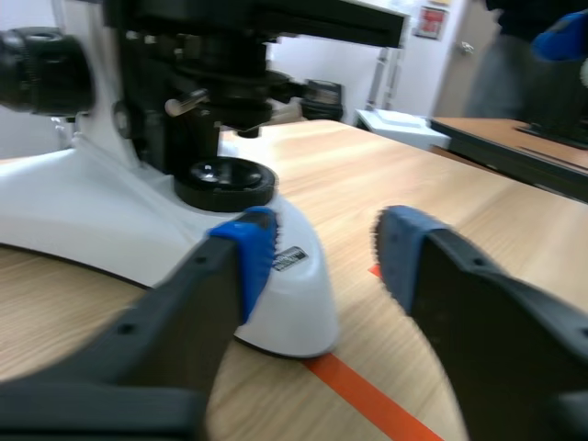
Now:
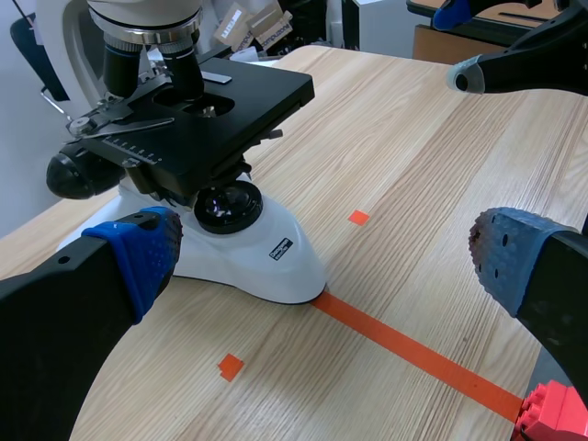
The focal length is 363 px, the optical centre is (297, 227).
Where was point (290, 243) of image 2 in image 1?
[302, 255]
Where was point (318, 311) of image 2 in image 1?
[316, 381]
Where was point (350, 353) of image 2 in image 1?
out of view
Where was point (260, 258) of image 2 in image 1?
hidden
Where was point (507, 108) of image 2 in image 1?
[544, 214]
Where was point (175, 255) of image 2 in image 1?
on the gripper
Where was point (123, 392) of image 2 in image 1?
out of view
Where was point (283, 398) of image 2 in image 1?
out of view
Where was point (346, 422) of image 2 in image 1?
out of view
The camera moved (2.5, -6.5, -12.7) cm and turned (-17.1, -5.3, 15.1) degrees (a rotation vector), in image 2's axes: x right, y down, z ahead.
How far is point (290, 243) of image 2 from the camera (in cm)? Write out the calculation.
In image 1: (302, 255)
Lens distortion: small
Without the rotation = (302, 255) rotated by (17.1, 5.3, -15.1) degrees = (329, 139)
Parallax in y = 139 - 243 = -104 px
Pixels from centre = 139 - 227 = -88 px
Depth = (focal length × move down - pixels from centre × move ahead) / parallax = (363 × (-6.5) - (-88) × (-12.7)) / (-104) = (-2359.5 - 1117.6) / (-104) = -3477.1 / (-104) = 33.4 cm
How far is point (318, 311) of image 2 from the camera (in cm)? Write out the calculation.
In image 1: (316, 381)
Lens distortion: small
Without the rotation = (316, 381) rotated by (17.1, 5.3, -15.1) degrees = (371, 253)
Parallax in y = 253 - 311 = -58 px
Pixels from centre = 253 - 227 = 26 px
Depth = (focal length × move down - pixels from centre × move ahead) / parallax = (363 × (-6.5) - 26 × (-12.7)) / (-58) = (-2359.5 - (-330.2)) / (-58) = -2029.3 / (-58) = 35.0 cm
